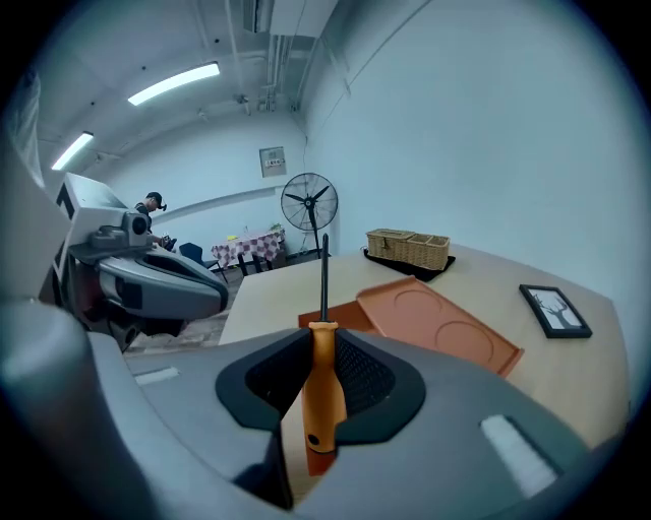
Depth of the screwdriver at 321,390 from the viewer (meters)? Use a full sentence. From the viewpoint of this photo, the screwdriver at 321,390 is 0.087 meters away.
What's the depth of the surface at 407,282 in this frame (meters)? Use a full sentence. Measured from the camera, the surface at 407,282 is 0.293 meters away.
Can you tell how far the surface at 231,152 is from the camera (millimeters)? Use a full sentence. The camera sees the surface at 231,152 at a depth of 2356 millimeters.
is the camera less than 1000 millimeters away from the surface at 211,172 No
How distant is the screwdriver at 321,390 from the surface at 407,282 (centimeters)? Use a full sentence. The segment joining the surface at 407,282 and the screwdriver at 321,390 has a length of 27.0 centimeters.
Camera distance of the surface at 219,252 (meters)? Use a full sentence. The z-distance from the camera to the surface at 219,252 is 1.733 meters.
